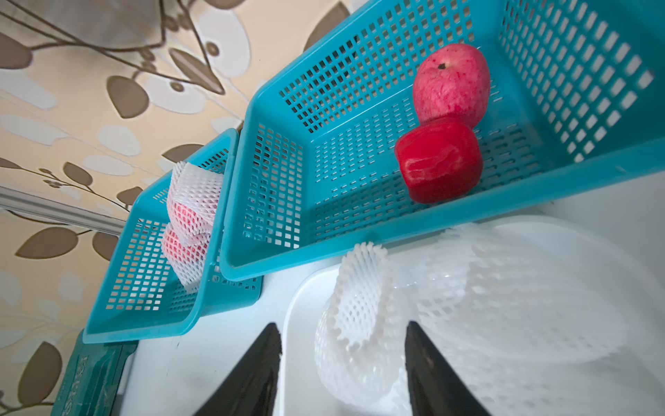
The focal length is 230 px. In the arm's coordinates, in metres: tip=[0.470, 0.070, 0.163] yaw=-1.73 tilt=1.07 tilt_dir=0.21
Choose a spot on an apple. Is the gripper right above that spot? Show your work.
Apple: at (451, 84)
Going straight down, the gripper lands at: (429, 339)
Error right in the picture ≈ 0.068 m
Error up in the picture ≈ 0.184 m
Picture right, in the arm's axes = (cos(yaw), sin(yaw)) = (cos(-1.73), sin(-1.73)) = (-0.159, -0.987)
Picture up, in the arm's axes = (-sin(yaw), cos(yaw)) = (0.987, -0.159)
Move = error right · picture right + error up · picture up = 0.068 · (-0.159, -0.987) + 0.184 · (0.987, -0.159) = (0.171, -0.096) m
Goal = tip + move = (0.470, 0.070) + (0.171, -0.096) = (0.641, -0.026) m
Length of the move = √(0.171² + (-0.096)²) = 0.196 m
Lined up (within 0.02 m)? 0.196 ≥ 0.02, so no
